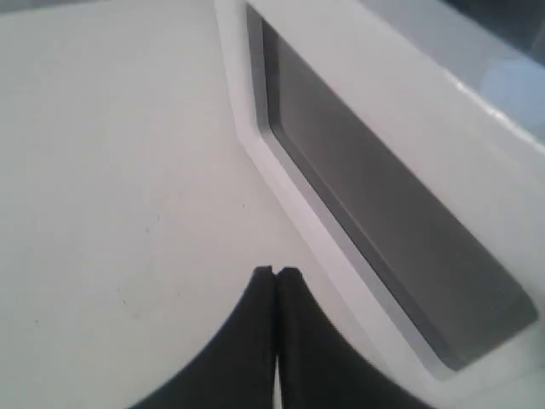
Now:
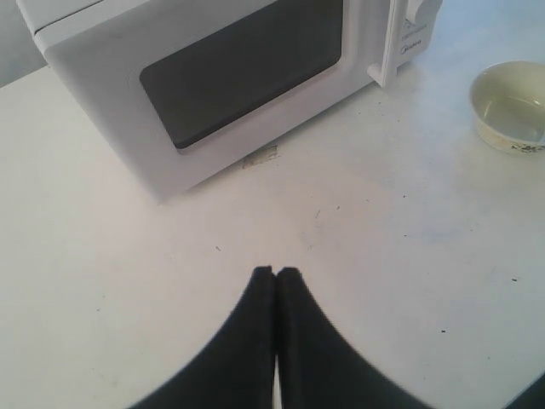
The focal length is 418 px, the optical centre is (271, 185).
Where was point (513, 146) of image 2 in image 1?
out of view
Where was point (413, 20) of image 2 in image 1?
out of view
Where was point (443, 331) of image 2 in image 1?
out of view
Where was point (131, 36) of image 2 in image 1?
out of view
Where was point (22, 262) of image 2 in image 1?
[86, 149]
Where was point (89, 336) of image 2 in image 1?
[127, 250]
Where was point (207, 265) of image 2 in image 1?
[283, 222]
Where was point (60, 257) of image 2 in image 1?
[126, 157]
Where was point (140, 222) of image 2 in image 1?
[221, 151]
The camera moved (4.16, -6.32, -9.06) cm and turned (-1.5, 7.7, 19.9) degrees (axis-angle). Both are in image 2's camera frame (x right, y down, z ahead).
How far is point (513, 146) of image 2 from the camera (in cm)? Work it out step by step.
Same point in image 1: out of view, so can't triangulate
Estimated depth ≈ 48.5 cm
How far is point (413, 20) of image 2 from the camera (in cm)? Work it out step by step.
Same point in image 1: out of view, so can't triangulate
Estimated depth ≈ 50.0 cm
